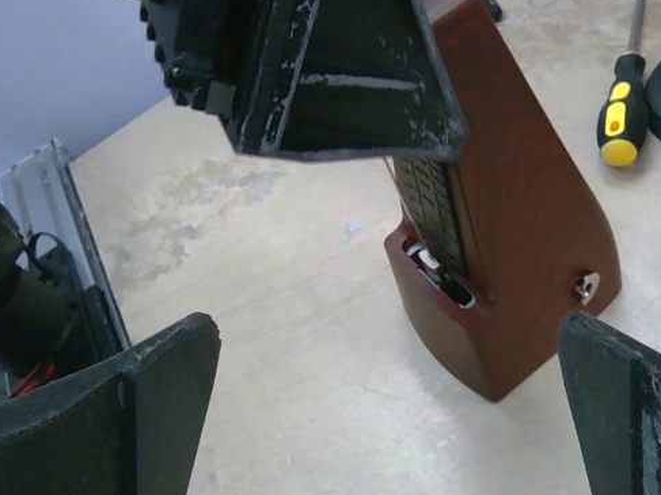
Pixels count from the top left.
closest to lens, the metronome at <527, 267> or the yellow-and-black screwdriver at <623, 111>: the metronome
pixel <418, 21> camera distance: 16.5 cm
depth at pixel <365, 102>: 17.7 cm
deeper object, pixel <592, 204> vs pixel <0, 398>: pixel <0, 398>
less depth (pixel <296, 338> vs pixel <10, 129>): pixel <296, 338>
